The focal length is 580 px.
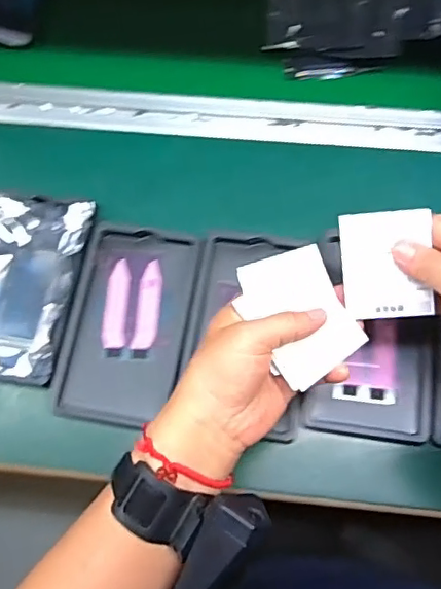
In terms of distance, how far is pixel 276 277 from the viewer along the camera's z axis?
38.9cm

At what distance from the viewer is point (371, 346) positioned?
1.495ft

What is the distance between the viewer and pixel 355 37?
52.3cm

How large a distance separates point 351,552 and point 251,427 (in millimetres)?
275

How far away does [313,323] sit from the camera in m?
0.364

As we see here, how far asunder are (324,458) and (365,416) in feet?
0.296

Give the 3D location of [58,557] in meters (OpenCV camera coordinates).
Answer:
(-0.098, 0.158, 0.358)

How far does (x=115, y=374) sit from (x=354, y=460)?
0.222 m

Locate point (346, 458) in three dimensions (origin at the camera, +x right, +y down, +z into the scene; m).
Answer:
(0.112, 0.145, 0.512)

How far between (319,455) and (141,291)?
8.32 inches

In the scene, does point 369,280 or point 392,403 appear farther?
point 392,403

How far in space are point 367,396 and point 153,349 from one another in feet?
0.562

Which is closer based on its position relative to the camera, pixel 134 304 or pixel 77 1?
pixel 134 304

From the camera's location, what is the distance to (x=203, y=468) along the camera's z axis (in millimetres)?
350

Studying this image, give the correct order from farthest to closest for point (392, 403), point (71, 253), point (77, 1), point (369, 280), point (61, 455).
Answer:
point (61, 455), point (77, 1), point (71, 253), point (392, 403), point (369, 280)

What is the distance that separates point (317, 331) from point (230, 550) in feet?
0.462

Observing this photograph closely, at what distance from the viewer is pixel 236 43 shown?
55.7 centimetres

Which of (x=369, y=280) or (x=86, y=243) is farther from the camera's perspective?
(x=86, y=243)

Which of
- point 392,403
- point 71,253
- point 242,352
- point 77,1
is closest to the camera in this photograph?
point 242,352

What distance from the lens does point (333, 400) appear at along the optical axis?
445 millimetres

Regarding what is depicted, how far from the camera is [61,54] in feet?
1.853

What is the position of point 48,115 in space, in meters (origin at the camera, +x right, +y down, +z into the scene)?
(-0.161, -0.167, 0.544)

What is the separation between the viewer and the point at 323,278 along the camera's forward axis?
38.7 centimetres
